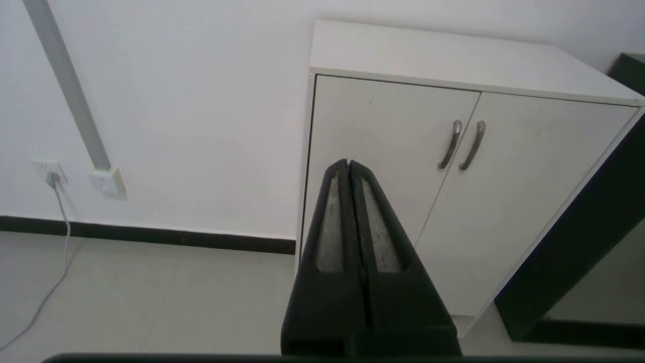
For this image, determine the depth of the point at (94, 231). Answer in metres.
0.989 m.
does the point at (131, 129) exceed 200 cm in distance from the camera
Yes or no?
No.
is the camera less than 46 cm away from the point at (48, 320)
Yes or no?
No.
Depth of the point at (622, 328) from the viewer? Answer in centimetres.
87.2 cm.
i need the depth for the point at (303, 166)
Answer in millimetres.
497 mm.
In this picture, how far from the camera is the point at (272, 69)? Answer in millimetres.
668 mm.
